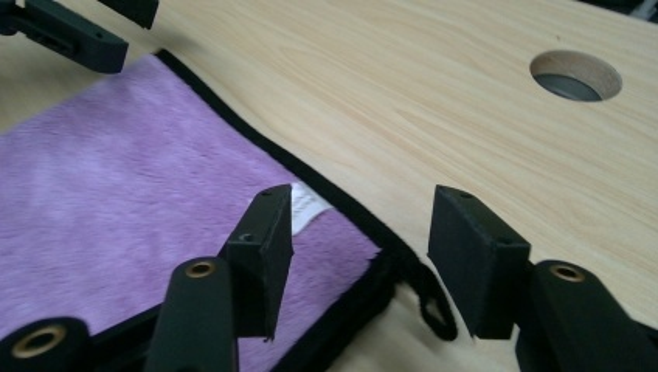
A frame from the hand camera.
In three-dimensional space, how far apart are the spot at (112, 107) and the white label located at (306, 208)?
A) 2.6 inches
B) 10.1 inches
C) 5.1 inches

C) 5.1 inches

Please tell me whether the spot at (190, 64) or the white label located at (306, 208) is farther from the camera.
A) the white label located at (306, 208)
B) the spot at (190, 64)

B) the spot at (190, 64)

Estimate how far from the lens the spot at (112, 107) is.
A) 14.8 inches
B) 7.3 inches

B) 7.3 inches

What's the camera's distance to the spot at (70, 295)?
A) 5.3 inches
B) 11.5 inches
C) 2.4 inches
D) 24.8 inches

A) 5.3 inches

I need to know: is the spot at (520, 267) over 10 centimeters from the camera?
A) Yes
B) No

B) No

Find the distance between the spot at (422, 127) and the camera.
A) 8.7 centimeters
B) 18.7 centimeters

B) 18.7 centimeters

